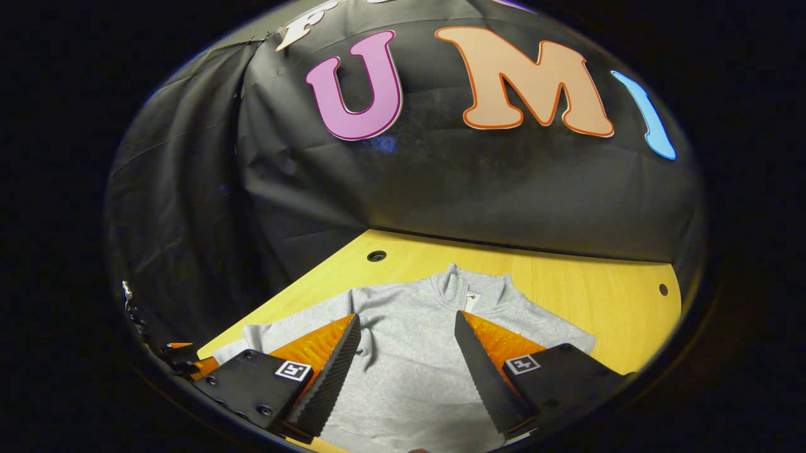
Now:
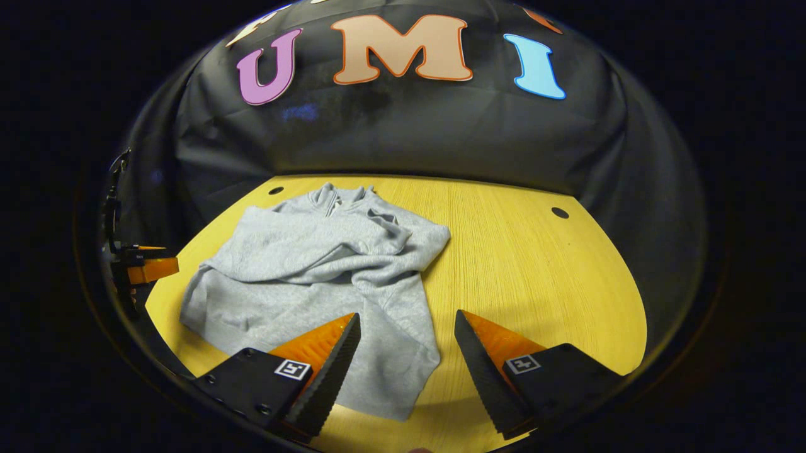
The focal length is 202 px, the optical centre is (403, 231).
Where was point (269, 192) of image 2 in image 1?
[368, 257]
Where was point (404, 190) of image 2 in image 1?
[543, 277]
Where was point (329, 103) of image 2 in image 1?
[453, 152]
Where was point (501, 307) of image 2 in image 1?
out of view
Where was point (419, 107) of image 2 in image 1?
[565, 171]
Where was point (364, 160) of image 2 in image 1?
[494, 231]
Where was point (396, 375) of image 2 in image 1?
out of view
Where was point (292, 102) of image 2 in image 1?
[400, 143]
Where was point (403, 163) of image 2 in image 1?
[539, 239]
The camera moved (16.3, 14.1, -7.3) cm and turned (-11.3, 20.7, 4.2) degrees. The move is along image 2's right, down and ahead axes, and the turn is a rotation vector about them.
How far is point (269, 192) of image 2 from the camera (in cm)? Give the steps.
Match in image 1: (368, 257)
Lens distortion: too large to triangulate
Estimated depth ≈ 56.9 cm
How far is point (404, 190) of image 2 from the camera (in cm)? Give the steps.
Match in image 1: (543, 277)
Lens distortion: too large to triangulate
Estimated depth ≈ 53.7 cm
